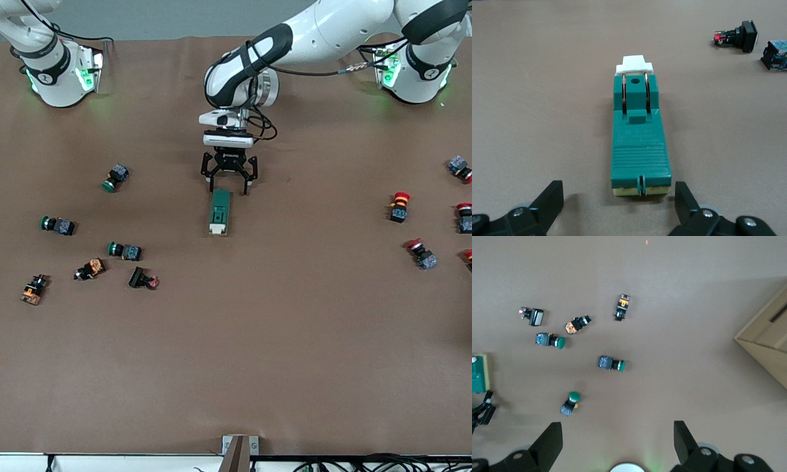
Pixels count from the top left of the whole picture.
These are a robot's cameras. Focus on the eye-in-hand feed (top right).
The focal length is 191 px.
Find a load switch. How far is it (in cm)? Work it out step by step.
Pixel: (639, 142)
Edge pixels: (612, 125), (662, 125)
Span in the image = 662 - 612 = 50 px
Physical span ≈ 4.2 cm
Distance = focal length × physical span / span in the image = 191 × 4.2 / 50 = 16.0 cm
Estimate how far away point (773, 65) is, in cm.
26.8
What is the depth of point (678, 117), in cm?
21.2
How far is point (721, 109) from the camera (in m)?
0.22
